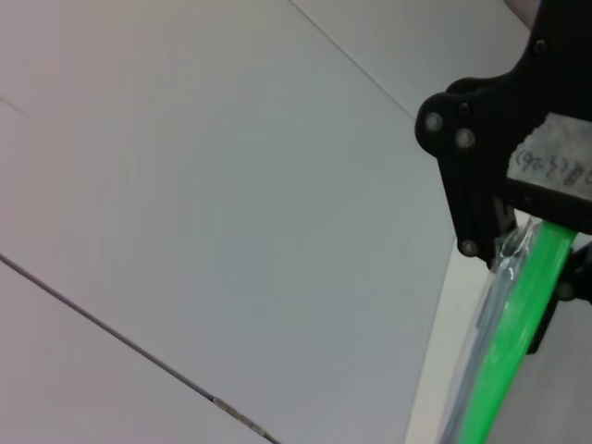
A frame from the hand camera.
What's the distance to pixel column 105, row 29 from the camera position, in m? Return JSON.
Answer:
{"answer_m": 0.351}
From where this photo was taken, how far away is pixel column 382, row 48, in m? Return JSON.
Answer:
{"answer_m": 0.494}
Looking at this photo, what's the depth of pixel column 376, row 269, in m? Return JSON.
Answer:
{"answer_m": 0.440}
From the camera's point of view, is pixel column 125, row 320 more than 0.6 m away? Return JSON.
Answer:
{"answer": false}
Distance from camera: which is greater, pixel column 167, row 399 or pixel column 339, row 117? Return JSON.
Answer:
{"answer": "pixel column 339, row 117"}
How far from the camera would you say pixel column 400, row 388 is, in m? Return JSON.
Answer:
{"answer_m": 0.433}
